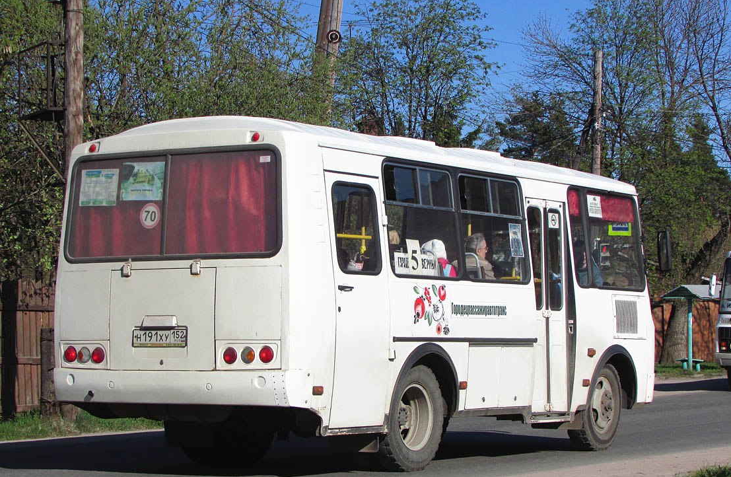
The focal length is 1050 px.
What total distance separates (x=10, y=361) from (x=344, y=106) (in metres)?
10.2

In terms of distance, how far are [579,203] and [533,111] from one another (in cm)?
2362

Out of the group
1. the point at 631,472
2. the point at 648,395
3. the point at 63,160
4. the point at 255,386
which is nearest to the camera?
the point at 255,386

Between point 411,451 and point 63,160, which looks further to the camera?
point 63,160

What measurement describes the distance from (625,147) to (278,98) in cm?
1749

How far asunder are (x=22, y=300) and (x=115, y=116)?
354 centimetres

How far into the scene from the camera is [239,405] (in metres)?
8.33

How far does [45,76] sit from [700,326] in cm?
2788

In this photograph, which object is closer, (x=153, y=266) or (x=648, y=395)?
(x=153, y=266)

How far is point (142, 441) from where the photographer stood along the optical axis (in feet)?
41.5

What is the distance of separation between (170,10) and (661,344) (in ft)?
75.5

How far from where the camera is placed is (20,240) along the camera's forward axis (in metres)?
16.3

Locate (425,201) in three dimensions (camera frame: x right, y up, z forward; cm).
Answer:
(57, 35, 991)

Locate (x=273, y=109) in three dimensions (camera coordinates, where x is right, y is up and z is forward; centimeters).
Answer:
(-161, 225, 1822)

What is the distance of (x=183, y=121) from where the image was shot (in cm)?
928

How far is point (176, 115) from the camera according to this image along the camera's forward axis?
17.1m

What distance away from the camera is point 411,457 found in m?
9.52

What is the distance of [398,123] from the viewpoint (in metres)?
33.6

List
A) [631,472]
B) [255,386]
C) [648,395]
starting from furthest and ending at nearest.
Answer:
[648,395]
[631,472]
[255,386]

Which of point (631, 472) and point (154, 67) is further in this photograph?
point (154, 67)

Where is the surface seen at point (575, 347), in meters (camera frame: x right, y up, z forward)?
(2.36, -1.23, 11.77)

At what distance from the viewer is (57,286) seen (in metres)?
9.19

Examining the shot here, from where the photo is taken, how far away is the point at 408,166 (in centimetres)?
978
